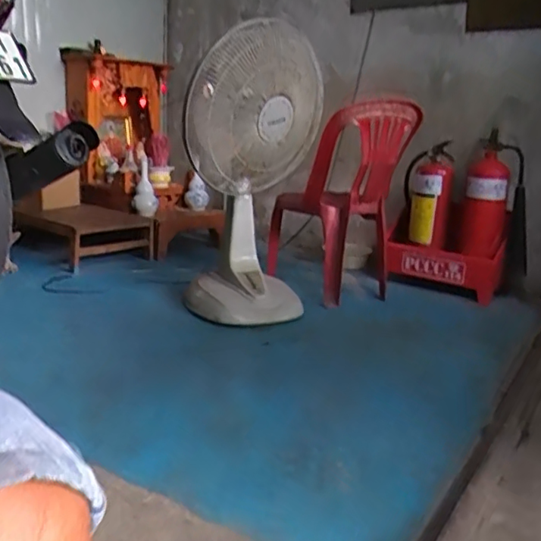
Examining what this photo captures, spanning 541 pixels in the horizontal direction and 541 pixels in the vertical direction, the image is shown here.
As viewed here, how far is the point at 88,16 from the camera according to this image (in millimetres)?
1935

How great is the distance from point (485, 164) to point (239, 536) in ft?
4.032

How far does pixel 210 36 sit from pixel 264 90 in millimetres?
964

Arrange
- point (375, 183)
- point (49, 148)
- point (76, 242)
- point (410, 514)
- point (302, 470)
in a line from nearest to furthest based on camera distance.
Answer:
point (410, 514) → point (302, 470) → point (49, 148) → point (375, 183) → point (76, 242)

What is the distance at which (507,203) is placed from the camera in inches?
64.67

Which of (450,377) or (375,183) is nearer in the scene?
(450,377)

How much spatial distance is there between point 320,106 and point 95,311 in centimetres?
85.7

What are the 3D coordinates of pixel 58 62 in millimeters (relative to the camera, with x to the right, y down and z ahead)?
(-723, -711, 1960)

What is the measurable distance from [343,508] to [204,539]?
0.213m

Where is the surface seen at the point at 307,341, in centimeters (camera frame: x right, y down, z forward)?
(9.6, 18.5, 149.6)

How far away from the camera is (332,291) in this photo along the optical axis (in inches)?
65.73

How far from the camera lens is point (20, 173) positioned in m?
1.281

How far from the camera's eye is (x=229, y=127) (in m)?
1.271

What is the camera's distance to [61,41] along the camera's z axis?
6.360 feet

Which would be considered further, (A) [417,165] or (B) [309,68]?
(A) [417,165]

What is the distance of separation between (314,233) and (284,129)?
2.870ft

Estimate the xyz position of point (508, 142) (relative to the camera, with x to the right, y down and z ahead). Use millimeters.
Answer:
(659, -353, 1587)

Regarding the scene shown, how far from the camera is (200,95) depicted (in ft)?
3.943

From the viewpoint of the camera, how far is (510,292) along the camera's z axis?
1.814 metres

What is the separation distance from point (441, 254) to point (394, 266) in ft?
0.504

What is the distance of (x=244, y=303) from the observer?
152.3cm

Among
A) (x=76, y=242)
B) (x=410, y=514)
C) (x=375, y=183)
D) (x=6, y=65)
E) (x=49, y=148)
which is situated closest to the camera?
(x=410, y=514)

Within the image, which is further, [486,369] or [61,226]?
[61,226]
